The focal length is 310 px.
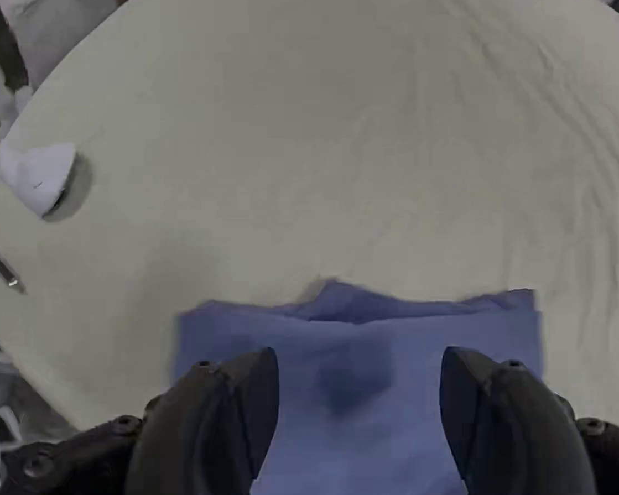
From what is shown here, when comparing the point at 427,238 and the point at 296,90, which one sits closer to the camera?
the point at 427,238

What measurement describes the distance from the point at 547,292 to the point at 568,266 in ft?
0.12

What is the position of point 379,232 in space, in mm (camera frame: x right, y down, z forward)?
(51, -11, 228)

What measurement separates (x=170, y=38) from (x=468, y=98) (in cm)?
34.2

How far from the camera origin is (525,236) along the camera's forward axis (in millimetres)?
222

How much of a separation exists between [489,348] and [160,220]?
0.27m

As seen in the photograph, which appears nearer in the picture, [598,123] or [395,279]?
[395,279]

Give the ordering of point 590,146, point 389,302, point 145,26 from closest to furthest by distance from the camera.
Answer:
point 389,302 → point 590,146 → point 145,26

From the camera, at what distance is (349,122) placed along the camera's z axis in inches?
9.99

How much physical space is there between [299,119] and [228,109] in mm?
67

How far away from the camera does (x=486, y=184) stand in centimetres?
23.5

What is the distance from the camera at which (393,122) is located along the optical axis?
253 millimetres

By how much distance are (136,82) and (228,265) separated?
232 mm

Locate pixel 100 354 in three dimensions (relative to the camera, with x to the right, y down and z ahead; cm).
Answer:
(-16.6, 8.8, 21.0)

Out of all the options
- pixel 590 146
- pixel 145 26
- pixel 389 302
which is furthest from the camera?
pixel 145 26

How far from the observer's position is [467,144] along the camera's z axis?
0.24 m

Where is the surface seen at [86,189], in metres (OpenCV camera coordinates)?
(-0.210, -0.047, 0.247)

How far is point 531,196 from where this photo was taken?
0.23 m

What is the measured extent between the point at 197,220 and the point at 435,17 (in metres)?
0.36

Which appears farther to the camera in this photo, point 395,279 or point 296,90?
point 296,90

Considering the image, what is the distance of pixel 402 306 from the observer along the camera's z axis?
0.21 metres

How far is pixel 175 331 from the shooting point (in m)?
0.22

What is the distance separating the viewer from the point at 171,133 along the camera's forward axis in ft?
0.85
